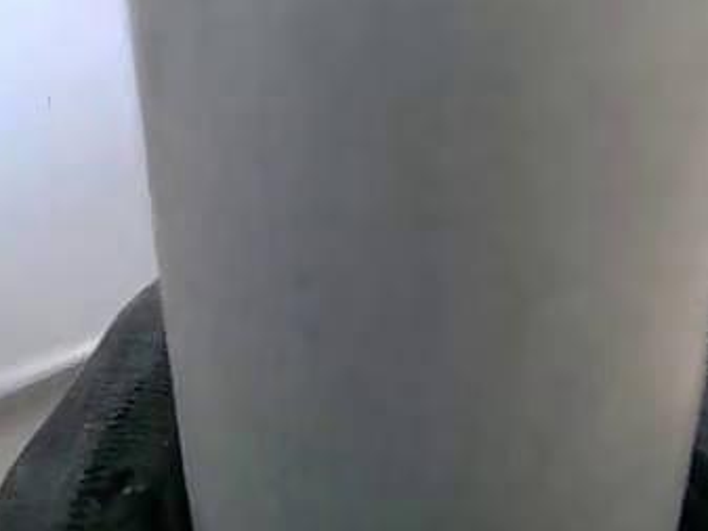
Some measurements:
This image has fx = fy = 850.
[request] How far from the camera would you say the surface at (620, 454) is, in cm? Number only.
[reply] 5.6
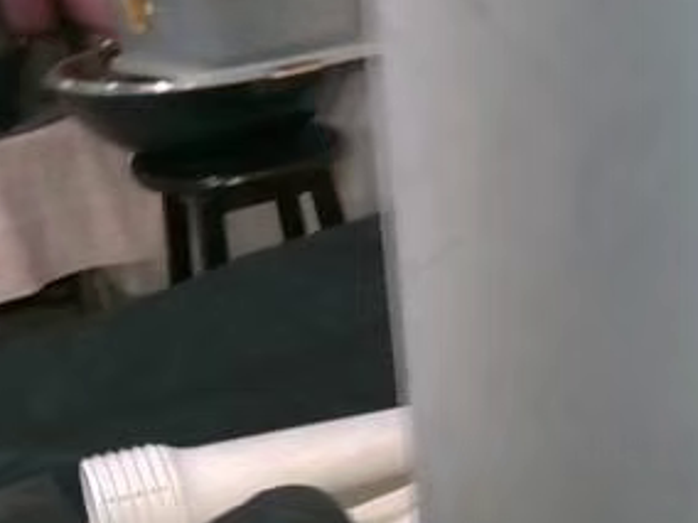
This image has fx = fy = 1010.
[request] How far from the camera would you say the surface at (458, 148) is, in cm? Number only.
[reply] 7.4
